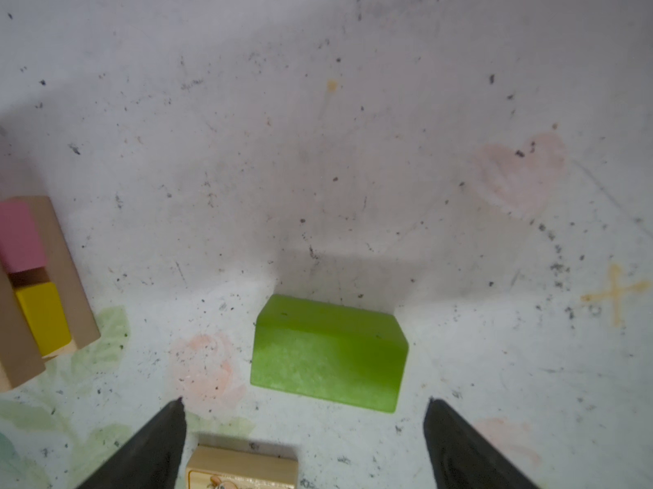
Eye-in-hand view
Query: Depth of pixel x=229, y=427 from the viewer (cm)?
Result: Roughly 15 cm.
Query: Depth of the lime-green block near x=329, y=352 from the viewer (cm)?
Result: Roughly 11 cm.
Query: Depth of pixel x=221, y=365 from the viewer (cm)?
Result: Roughly 14 cm.
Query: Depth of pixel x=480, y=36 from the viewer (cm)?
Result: Roughly 12 cm.
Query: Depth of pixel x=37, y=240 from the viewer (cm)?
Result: Roughly 12 cm.
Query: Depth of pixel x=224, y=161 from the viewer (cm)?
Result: Roughly 13 cm.
